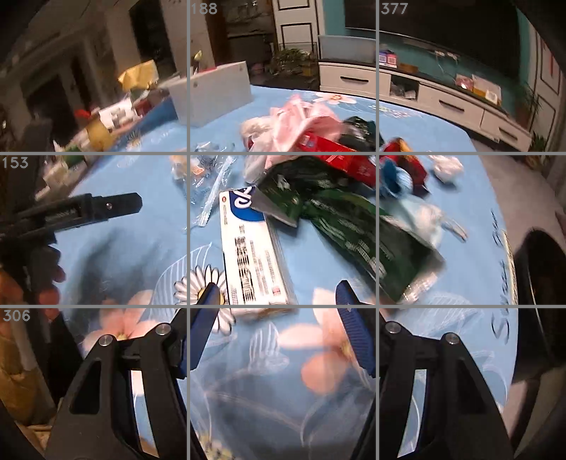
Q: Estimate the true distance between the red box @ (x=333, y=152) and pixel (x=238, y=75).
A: About 0.408 m
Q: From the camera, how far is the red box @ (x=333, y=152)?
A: About 0.197 m
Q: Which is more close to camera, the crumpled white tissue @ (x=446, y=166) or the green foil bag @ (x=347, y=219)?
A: The green foil bag
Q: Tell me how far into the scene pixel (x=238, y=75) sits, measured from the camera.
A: About 0.427 m
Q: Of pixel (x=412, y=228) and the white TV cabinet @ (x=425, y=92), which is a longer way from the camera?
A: The white TV cabinet @ (x=425, y=92)
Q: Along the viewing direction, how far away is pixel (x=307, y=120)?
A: About 0.228 m
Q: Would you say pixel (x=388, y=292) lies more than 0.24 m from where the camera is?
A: Nope
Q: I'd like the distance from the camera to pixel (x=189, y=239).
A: About 0.213 m
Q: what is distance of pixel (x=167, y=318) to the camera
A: About 0.158 m
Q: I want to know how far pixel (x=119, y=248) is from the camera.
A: About 0.217 m
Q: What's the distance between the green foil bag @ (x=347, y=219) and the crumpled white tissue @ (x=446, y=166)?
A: About 0.173 m
